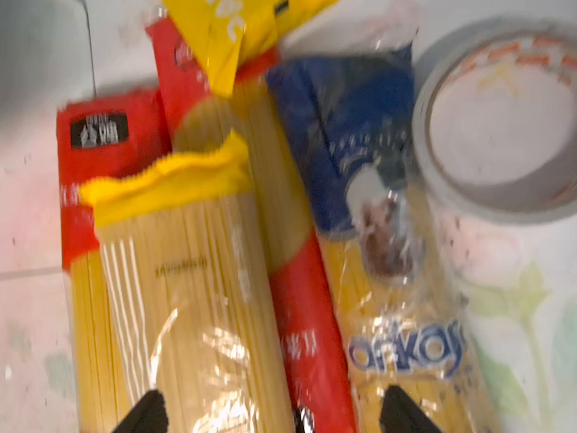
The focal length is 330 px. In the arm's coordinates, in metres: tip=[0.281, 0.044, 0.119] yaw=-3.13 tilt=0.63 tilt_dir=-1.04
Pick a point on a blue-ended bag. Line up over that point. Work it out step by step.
Blue-ended bag: pixel (349, 126)
Spot straight below the gripper: (319, 325)
Offset right in the image: about 0.018 m
Offset up in the image: about 0.097 m
Image right, in the arm's axes = (cos(yaw), sin(yaw)) = (cos(-3.13), sin(-3.13)) = (-1.000, -0.012)
Image up, in the arm's axes = (-sin(yaw), cos(yaw)) = (0.012, -1.000)
Move = offset right * image right + offset up * image up = 0.018 * (-1.000, -0.012) + 0.097 * (0.012, -1.000) = (-0.017, -0.097) m
New position = tip + move = (0.281, 0.044) + (-0.017, -0.097) = (0.264, -0.053) m
Distance to move = sqrt((-0.017)^2 + (-0.097)^2) = 0.098 m
Lined up before moving (within 0.02 m)? 0.098 >= 0.02, so no
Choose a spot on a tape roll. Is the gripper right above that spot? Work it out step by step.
Tape roll: pixel (520, 210)
Spot straight below the gripper: (319, 325)
Offset right in the image: about 0.096 m
Offset up in the image: about 0.057 m
Image right, in the arm's axes = (cos(yaw), sin(yaw)) = (cos(-3.13), sin(-3.13)) = (-1.000, -0.012)
Image up, in the arm's axes = (-sin(yaw), cos(yaw)) = (0.012, -1.000)
Move = offset right * image right + offset up * image up = 0.096 * (-1.000, -0.012) + 0.057 * (0.012, -1.000) = (-0.095, -0.058) m
New position = tip + move = (0.281, 0.044) + (-0.095, -0.058) = (0.186, -0.014) m
Distance to move = sqrt((-0.095)^2 + (-0.058)^2) = 0.111 m
Lined up (within 0.02 m)? 0.111 >= 0.02, so no
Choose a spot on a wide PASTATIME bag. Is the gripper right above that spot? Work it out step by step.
Wide PASTATIME bag: pixel (194, 276)
Spot straight below the gripper: (319, 325)
Offset right in the image: about -0.051 m
Offset up in the image: about 0.027 m
Image right, in the arm's axes = (cos(yaw), sin(yaw)) = (cos(-3.13), sin(-3.13)) = (-1.000, -0.012)
Image up, in the arm's axes = (-sin(yaw), cos(yaw)) = (0.012, -1.000)
Move = offset right * image right + offset up * image up = -0.051 * (-1.000, -0.012) + 0.027 * (0.012, -1.000) = (0.051, -0.026) m
New position = tip + move = (0.281, 0.044) + (0.051, -0.026) = (0.332, 0.018) m
Distance to move = sqrt(0.051^2 + (-0.026)^2) = 0.057 m
Lined up (within 0.02 m)? 0.057 >= 0.02, so no
